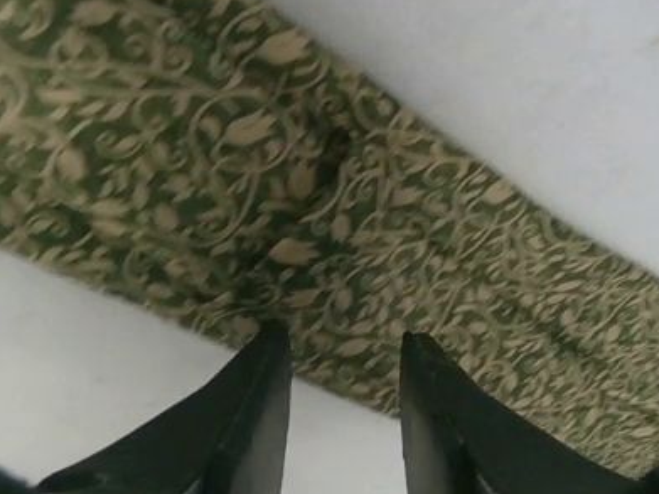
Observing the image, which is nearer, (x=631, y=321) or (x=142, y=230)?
(x=142, y=230)

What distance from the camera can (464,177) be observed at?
15.3cm

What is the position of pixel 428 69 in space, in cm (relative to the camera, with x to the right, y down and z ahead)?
(1.9, -3.3, 13.5)

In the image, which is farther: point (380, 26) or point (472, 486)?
point (380, 26)

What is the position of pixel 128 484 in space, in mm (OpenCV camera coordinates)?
(-19, 23, 71)

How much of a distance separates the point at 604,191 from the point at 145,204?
10.4 centimetres

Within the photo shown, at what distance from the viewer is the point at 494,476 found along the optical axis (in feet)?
0.237

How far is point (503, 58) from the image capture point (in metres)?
0.138

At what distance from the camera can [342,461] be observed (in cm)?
20.3

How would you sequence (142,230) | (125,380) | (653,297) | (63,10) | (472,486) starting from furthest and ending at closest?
(653,297) → (125,380) → (142,230) → (63,10) → (472,486)

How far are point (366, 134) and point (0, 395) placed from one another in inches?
3.65

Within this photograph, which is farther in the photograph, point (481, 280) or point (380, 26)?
point (481, 280)

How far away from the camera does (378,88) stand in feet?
0.439

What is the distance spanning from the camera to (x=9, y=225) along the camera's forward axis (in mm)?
128

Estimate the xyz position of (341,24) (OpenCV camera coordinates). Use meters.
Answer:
(0.002, -0.038, 0.125)

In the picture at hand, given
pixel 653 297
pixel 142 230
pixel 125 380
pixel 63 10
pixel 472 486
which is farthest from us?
pixel 653 297

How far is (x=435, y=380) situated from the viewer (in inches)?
4.28

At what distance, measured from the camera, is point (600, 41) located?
14.3 cm

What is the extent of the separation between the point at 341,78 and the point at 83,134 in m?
0.045

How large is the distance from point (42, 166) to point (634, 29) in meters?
0.114

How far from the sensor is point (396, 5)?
4.93 inches

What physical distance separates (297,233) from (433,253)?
0.111 feet
